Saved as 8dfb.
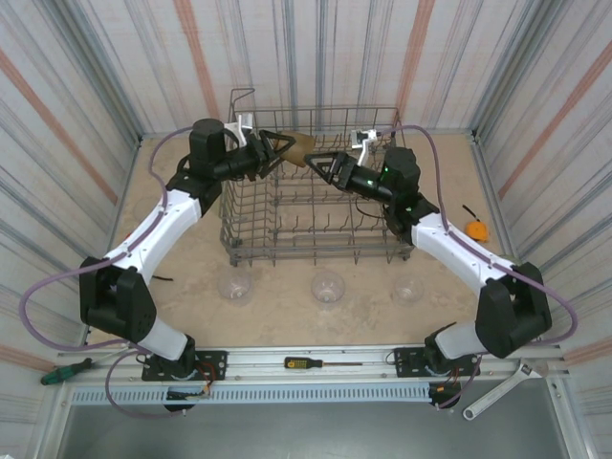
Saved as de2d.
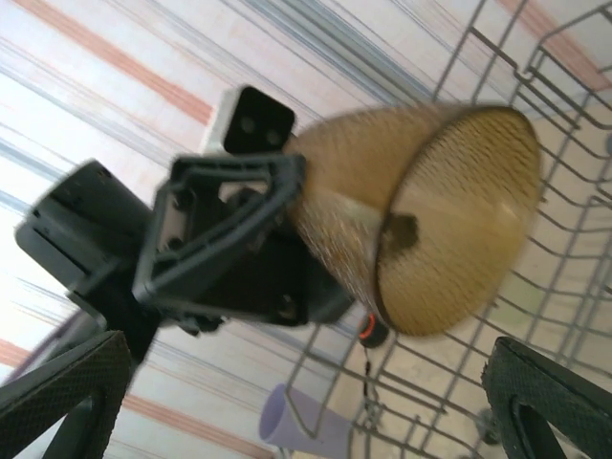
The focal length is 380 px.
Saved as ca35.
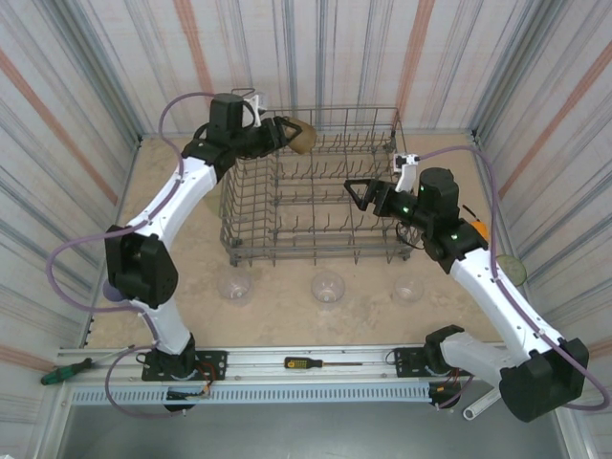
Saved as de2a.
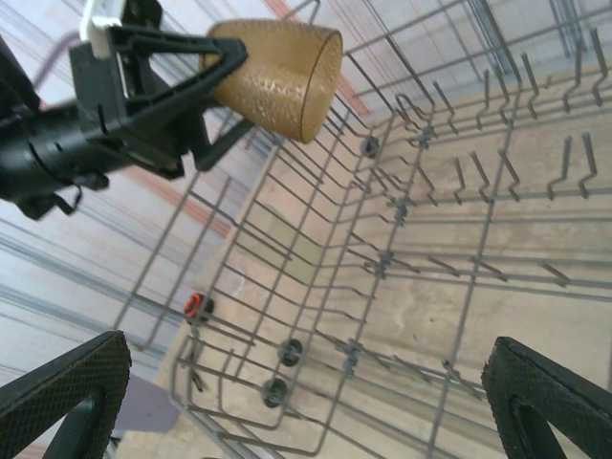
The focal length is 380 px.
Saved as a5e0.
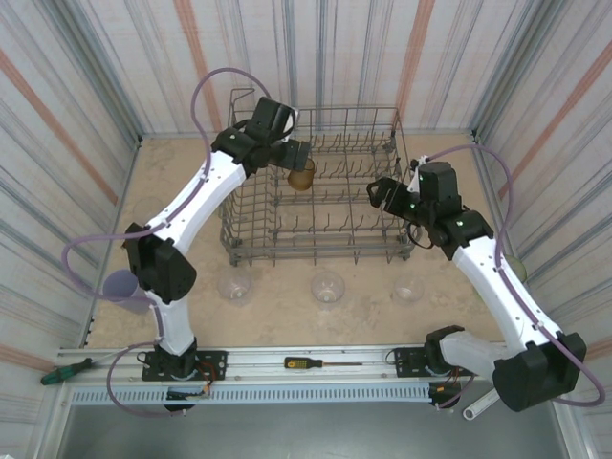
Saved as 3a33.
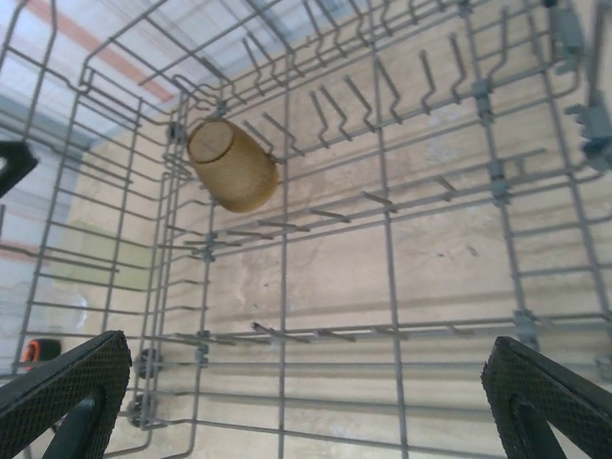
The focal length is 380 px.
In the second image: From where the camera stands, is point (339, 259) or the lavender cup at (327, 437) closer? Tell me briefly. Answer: Point (339, 259), I think.
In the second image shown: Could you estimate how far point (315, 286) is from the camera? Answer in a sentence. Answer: Its depth is about 8.1 inches.
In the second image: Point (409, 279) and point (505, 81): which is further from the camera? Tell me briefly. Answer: Looks like point (505, 81).
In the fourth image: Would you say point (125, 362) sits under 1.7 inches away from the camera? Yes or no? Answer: no
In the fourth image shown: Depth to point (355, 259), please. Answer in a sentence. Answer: That's 20.4 inches.
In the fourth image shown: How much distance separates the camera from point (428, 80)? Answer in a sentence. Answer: I'd estimate 23.6 inches.
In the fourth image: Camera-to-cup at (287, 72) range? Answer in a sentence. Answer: That's 8.5 inches.
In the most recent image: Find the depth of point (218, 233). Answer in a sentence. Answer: It's 17.7 inches away.
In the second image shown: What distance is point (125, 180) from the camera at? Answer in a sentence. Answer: It's 26.0 inches away.
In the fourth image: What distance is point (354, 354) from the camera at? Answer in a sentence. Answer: The camera is 15.7 inches from point (354, 354).
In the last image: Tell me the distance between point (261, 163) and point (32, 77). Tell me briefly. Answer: 22.5 inches or so.
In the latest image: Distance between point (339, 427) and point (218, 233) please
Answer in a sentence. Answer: The distance is about 9.7 inches.
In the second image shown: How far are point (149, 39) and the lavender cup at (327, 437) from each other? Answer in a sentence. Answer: It comes to 28.3 inches.
